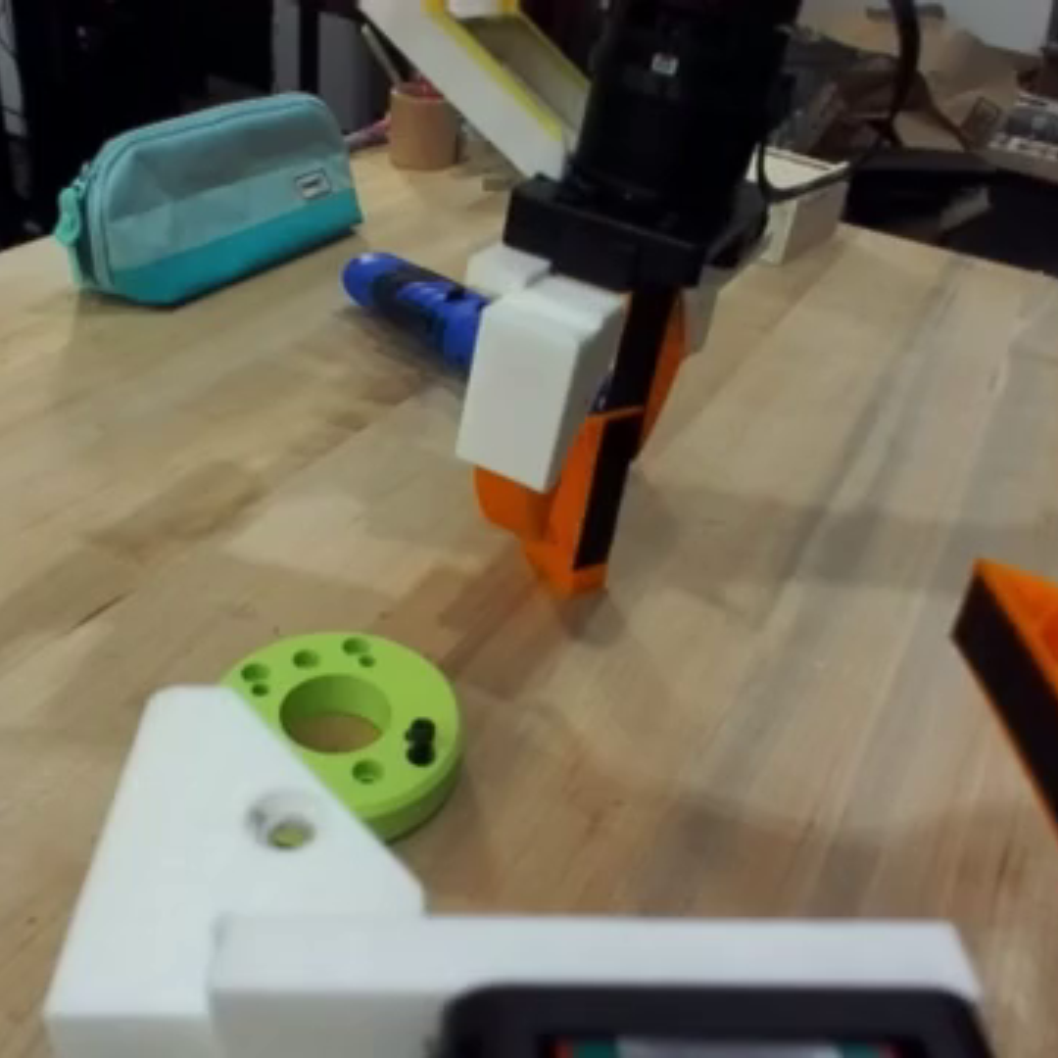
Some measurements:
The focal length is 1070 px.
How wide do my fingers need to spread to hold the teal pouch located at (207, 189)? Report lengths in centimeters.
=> About 9.9 cm.
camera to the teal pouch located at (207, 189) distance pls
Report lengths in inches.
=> It's roughly 25.2 in from the lens.
